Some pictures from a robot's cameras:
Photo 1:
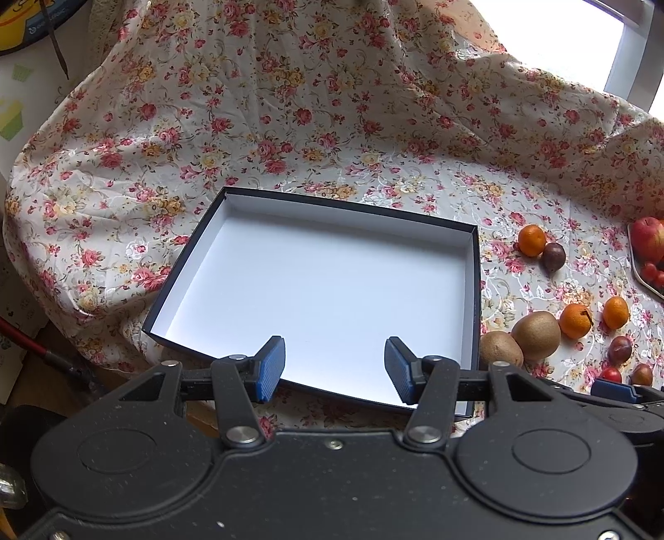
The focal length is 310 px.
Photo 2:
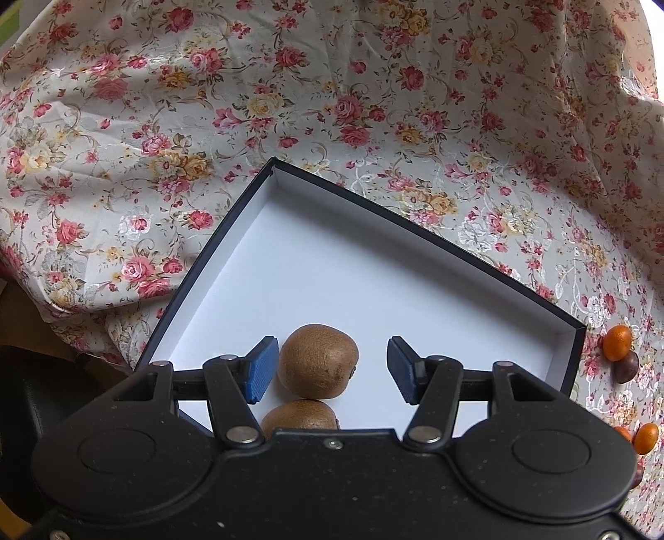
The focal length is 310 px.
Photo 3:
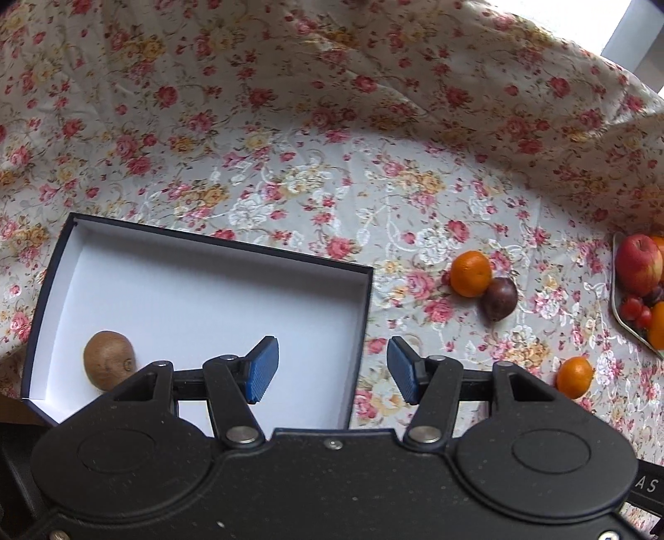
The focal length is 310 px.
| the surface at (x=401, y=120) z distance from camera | 32.8 centimeters |
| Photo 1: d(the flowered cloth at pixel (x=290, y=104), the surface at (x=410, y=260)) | 27.9 centimeters |
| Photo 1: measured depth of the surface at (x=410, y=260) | 34.2 centimeters |
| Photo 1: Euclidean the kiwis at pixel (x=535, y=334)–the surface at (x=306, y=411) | 22.9 centimeters |
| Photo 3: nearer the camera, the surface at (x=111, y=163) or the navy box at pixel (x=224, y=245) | The navy box at pixel (x=224, y=245) |
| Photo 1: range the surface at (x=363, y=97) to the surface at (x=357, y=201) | 17.1 centimeters |
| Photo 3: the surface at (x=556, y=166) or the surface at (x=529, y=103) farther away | The surface at (x=556, y=166) |
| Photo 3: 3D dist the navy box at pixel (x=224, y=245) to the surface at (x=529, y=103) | 33.7 centimeters |
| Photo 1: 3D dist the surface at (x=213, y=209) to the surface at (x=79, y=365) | 65.4 centimeters |
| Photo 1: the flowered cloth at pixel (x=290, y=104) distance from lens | 39.9 centimeters |
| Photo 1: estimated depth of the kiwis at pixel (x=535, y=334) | 24.8 centimeters |
